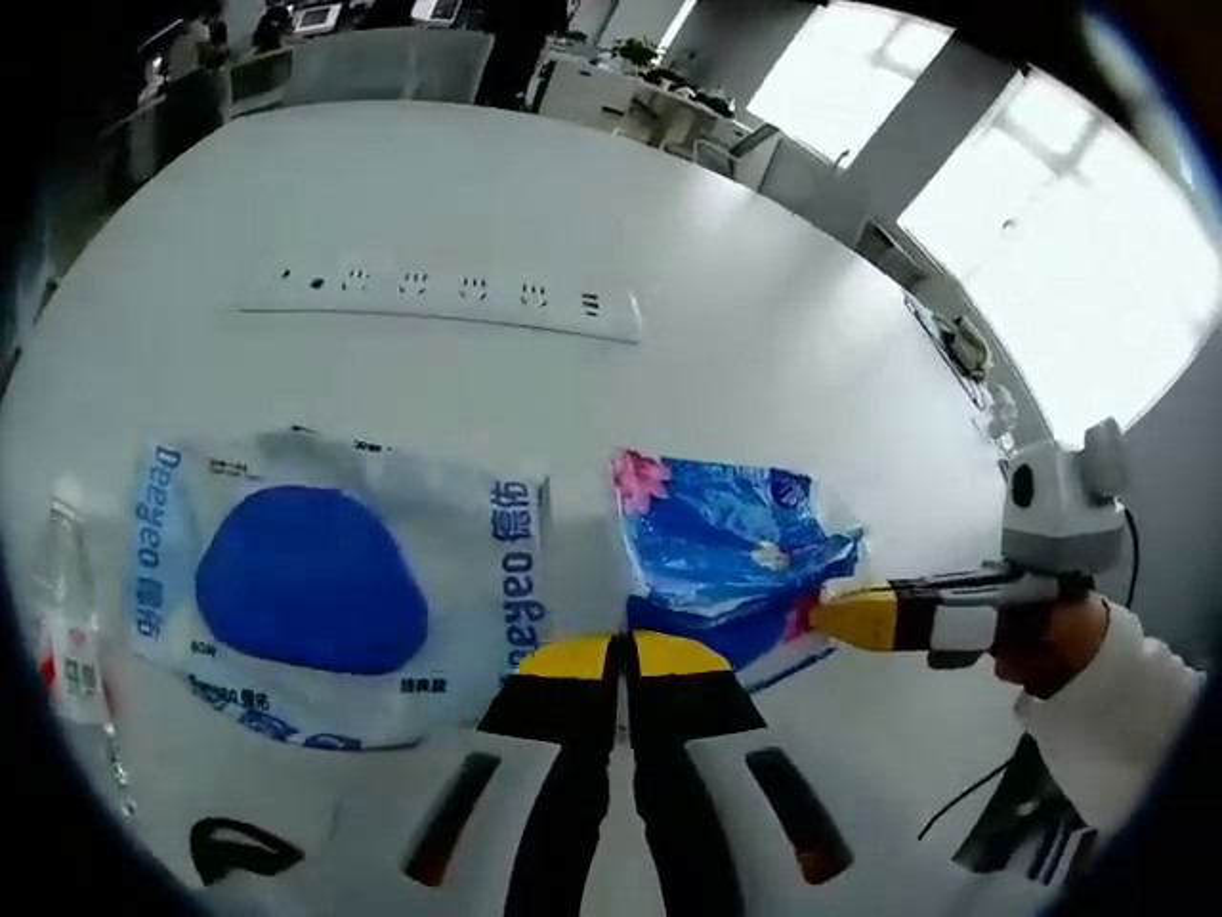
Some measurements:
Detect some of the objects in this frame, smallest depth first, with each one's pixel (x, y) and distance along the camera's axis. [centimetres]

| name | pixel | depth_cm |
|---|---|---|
| white power strip | [506, 297] | 24.6 |
| office chair | [707, 153] | 202.0 |

